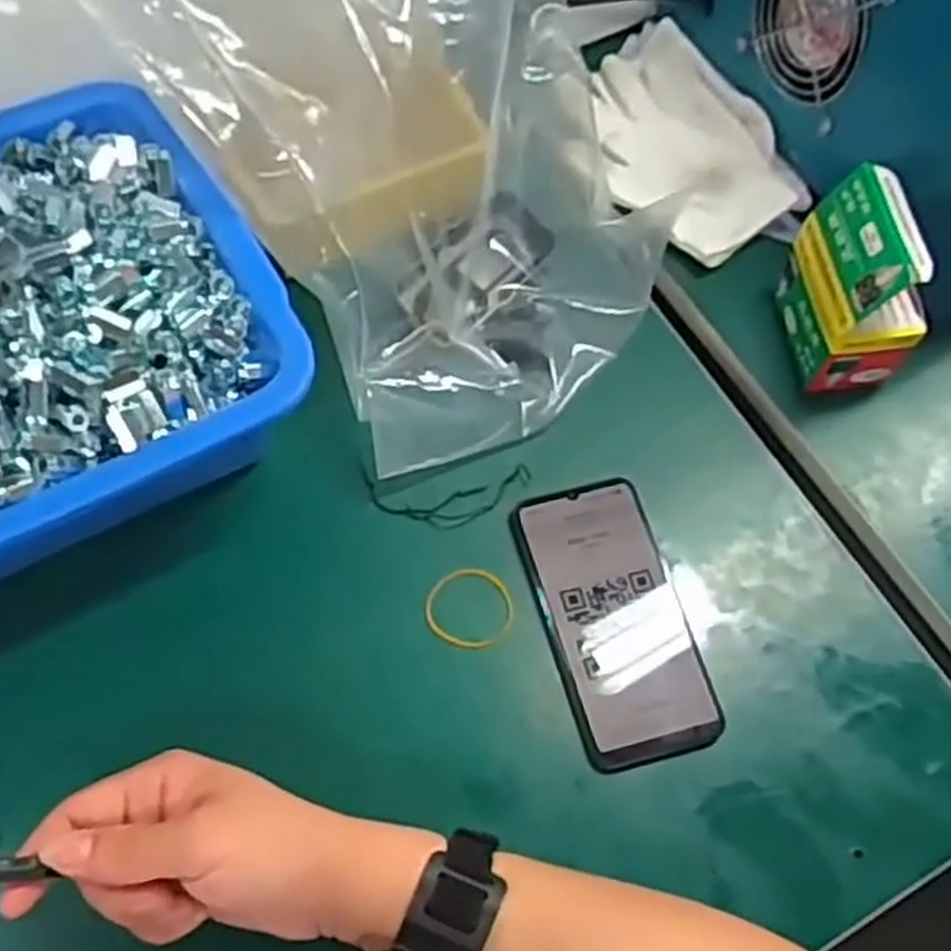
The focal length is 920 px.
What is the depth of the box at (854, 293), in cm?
52.5
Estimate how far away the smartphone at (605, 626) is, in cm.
48.9
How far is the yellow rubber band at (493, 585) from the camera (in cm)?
49.7
